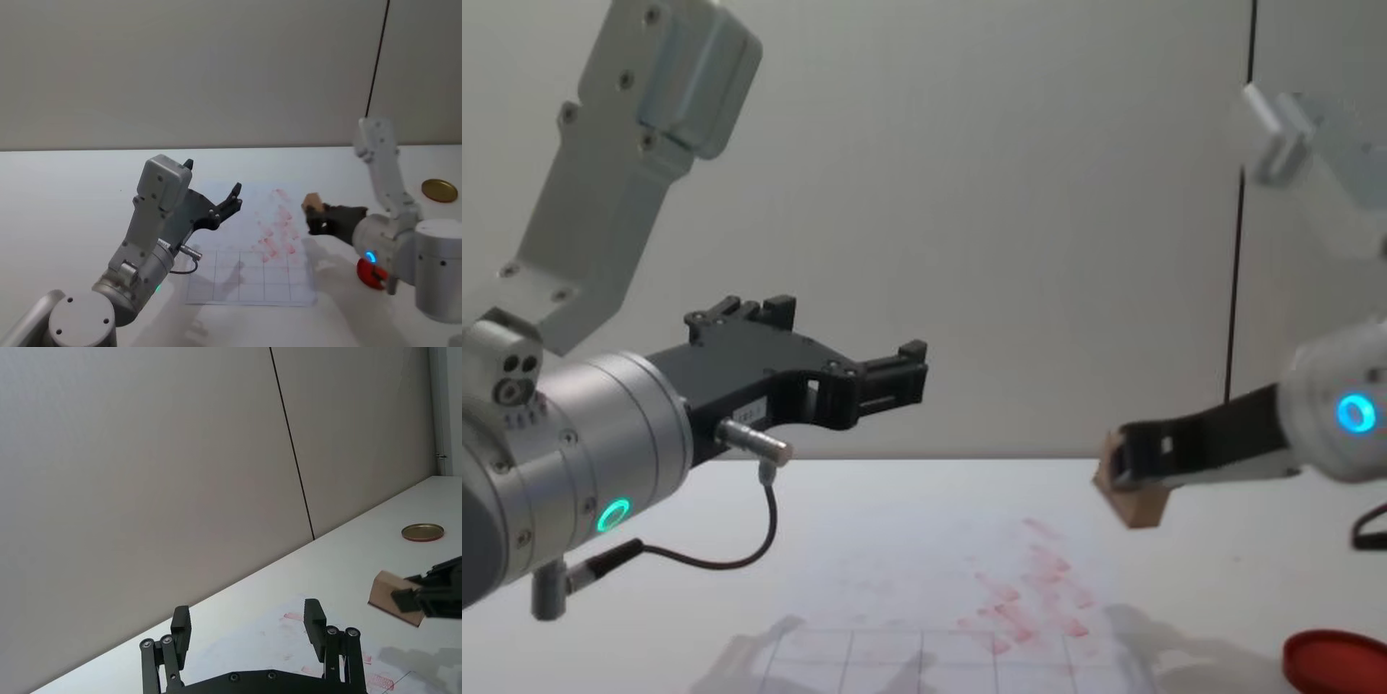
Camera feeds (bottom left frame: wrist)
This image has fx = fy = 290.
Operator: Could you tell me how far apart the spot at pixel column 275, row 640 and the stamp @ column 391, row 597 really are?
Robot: Estimated: 17.5 centimeters.
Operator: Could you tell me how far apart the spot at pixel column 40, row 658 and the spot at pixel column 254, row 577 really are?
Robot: Estimated: 35.8 centimeters.
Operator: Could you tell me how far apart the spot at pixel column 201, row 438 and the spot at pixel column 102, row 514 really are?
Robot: Estimated: 19.8 centimeters.
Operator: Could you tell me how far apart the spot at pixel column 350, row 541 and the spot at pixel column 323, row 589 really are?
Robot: Estimated: 16.3 centimeters.
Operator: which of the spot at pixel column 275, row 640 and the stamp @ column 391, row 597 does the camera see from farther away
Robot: That's the spot at pixel column 275, row 640.
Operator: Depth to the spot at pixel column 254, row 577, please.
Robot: The depth is 53.4 centimeters.
